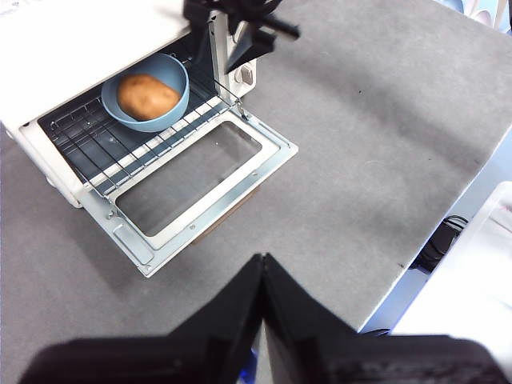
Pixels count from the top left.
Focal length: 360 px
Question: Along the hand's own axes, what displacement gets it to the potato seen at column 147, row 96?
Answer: Travel 6.2 in left, 0.8 in up and 15.9 in forward.

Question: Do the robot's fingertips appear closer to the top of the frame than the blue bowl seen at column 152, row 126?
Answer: Nope.

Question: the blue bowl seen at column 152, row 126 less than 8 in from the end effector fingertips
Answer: nope

